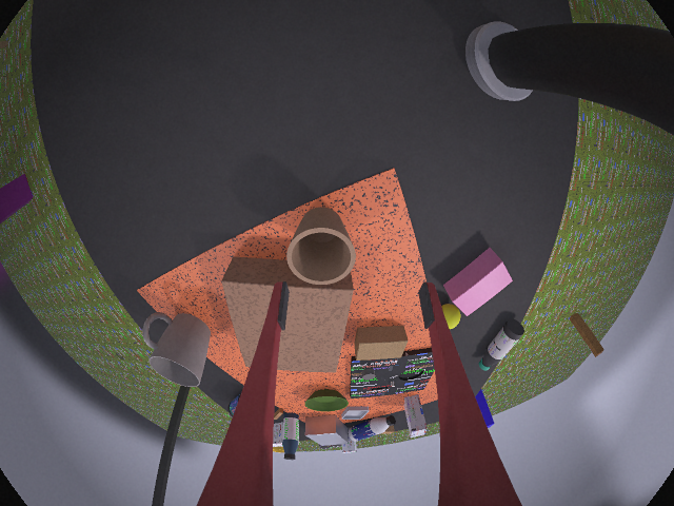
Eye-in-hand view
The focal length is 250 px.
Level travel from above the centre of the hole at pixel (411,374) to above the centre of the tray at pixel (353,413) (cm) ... 24.8
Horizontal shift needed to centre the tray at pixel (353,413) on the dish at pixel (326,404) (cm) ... 14.9
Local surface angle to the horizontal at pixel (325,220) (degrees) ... 83
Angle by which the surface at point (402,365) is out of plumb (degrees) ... 86
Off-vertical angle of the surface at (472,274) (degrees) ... 0
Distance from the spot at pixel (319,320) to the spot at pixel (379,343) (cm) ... 11.6
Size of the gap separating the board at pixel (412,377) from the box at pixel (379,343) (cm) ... 3.2
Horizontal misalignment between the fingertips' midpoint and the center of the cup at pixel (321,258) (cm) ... 5.2
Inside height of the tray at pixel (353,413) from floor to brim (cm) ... 1.0
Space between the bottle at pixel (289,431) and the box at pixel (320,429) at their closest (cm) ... 2.0
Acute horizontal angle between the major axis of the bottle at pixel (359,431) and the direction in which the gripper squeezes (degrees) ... 51
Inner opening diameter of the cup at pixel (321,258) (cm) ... 5.4
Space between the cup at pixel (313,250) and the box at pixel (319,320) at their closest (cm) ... 1.9
